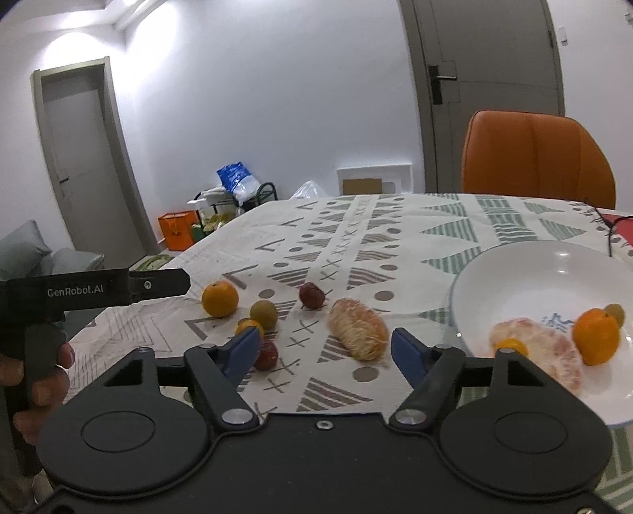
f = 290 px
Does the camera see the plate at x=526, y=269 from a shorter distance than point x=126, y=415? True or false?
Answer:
false
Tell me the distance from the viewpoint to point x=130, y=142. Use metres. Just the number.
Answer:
2.047
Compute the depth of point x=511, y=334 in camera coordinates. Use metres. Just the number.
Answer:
0.170
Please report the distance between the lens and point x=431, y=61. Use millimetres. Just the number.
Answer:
1238
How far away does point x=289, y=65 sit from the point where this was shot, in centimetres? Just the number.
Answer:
149.6
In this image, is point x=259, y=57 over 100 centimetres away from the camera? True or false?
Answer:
true
